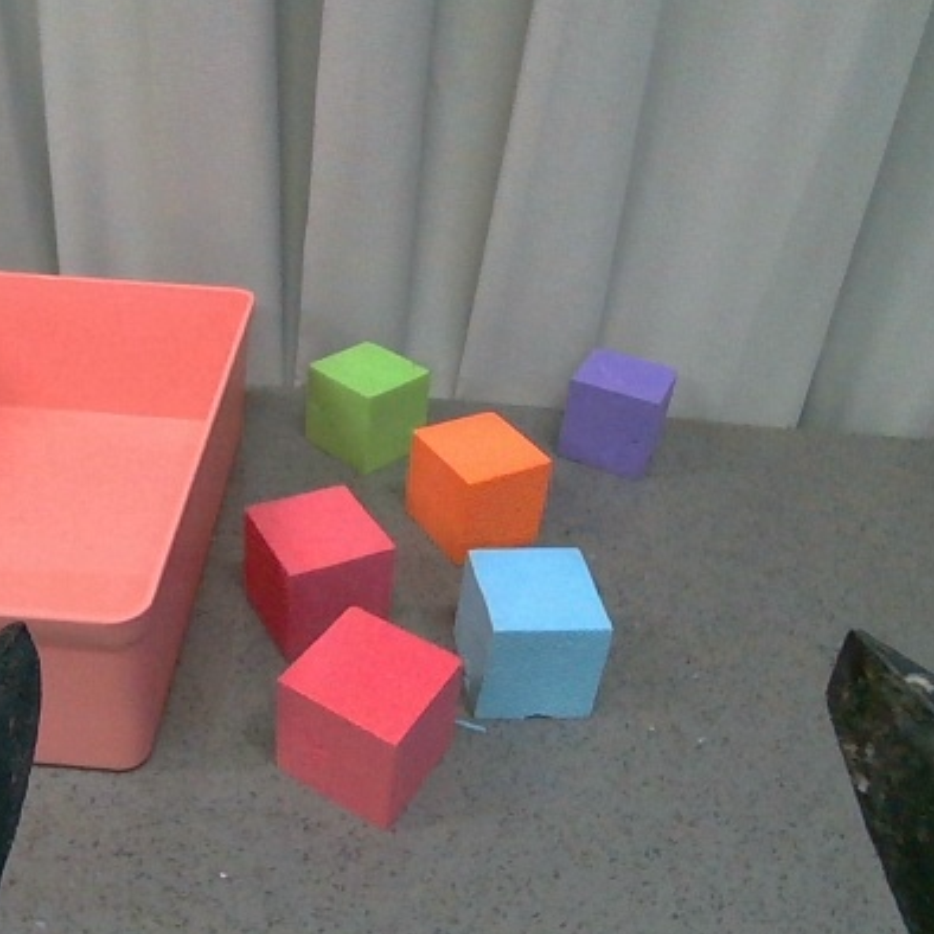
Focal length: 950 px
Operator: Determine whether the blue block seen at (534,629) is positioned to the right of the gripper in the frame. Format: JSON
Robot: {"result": true}
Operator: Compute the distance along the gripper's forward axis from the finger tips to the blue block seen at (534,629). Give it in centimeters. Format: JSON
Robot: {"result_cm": 26.3}
